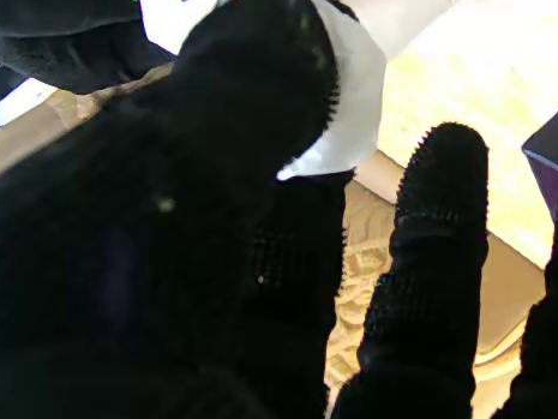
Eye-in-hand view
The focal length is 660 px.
From the camera, how far is the point at (365, 253)? Give it in centimetres. Just the number. Answer: 61.8
How far does the point at (270, 384) lie from the point of view of this shot? Give it in centimetres. Just the number. Answer: 11.0
What's the depth of the point at (521, 130) in this frame? Give it in centimetres. Just the number. Answer: 36.4
distance from camera to the point at (519, 325)? Give it in centimetres. Just the number. Answer: 50.7
